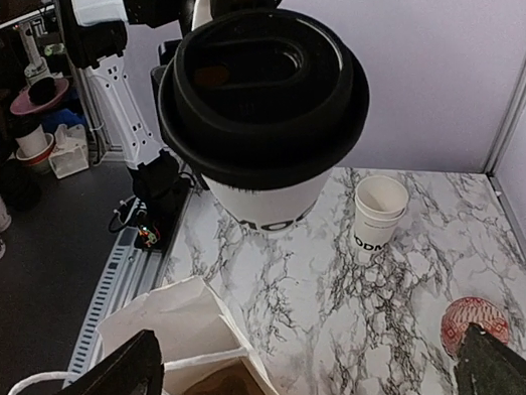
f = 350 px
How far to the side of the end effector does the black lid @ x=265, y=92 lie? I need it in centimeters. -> Roughly 1.6 centimeters to the left for the black lid @ x=265, y=92.
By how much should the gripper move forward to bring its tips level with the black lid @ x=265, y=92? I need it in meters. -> Something like 0.062 meters.
